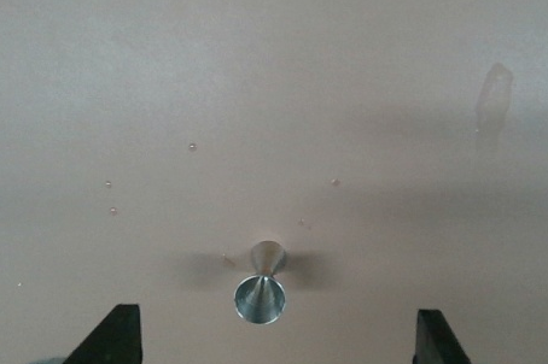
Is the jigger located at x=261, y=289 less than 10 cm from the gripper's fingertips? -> No.
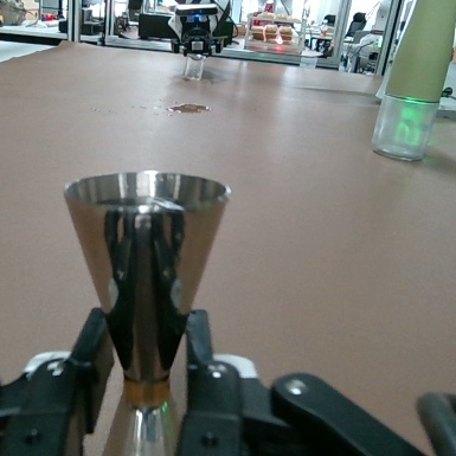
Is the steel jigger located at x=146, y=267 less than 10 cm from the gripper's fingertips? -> Yes.
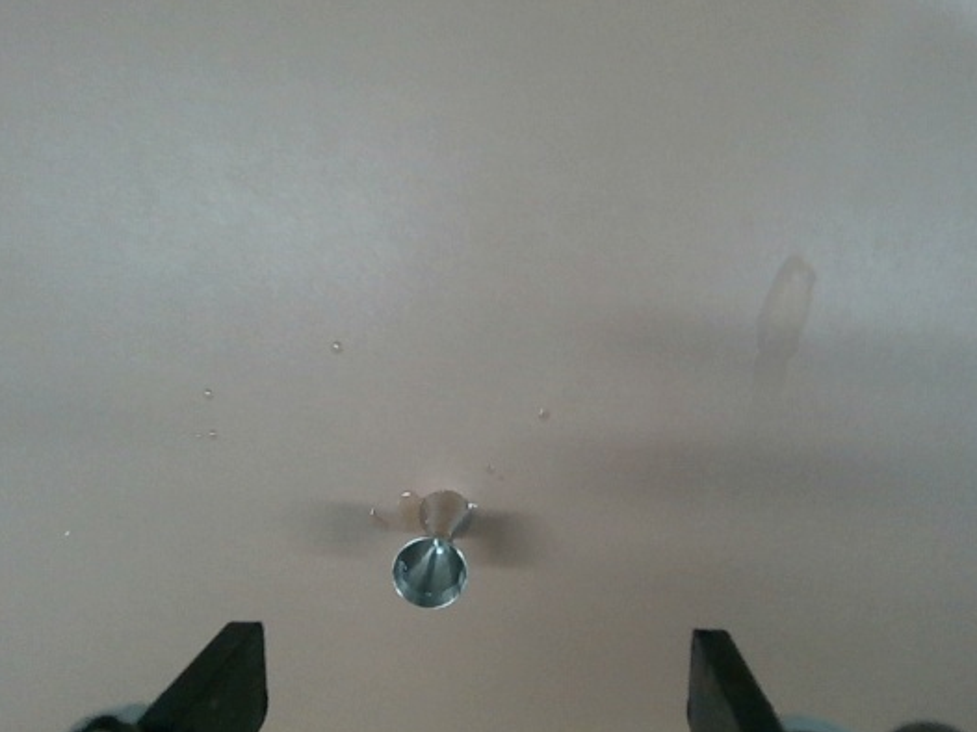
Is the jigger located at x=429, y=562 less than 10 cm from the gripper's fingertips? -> No.
